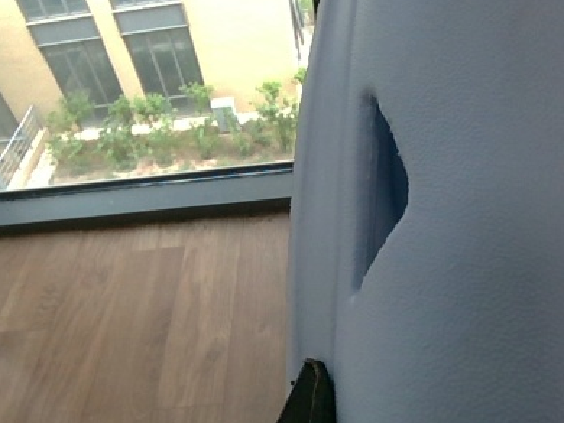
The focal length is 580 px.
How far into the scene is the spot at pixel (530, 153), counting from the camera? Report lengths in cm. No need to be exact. 7cm
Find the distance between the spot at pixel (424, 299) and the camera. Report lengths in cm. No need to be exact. 7cm
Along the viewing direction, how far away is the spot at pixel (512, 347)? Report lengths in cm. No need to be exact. 6cm
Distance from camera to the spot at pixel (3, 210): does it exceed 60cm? yes
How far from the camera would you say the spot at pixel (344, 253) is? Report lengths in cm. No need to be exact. 8cm
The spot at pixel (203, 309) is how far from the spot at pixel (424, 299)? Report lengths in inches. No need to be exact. 31in
